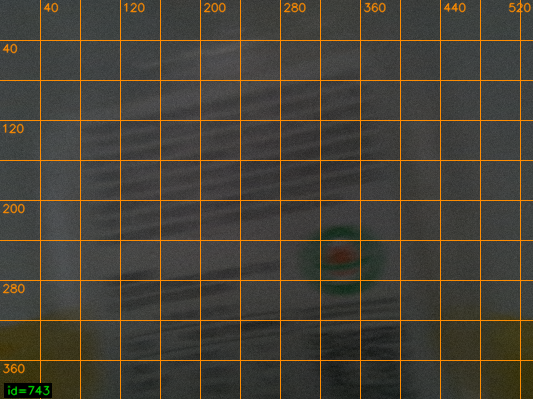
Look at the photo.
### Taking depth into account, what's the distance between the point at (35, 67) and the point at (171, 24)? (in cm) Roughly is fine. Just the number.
5

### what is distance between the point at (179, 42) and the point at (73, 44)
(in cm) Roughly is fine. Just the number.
4

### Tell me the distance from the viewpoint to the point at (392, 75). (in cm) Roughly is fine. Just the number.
11

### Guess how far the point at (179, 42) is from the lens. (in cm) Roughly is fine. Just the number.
11

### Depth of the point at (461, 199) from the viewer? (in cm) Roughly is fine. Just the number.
10

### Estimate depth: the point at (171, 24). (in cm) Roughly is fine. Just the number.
11

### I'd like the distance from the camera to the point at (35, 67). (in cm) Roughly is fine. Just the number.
12

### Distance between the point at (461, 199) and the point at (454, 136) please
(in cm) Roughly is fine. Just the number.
2

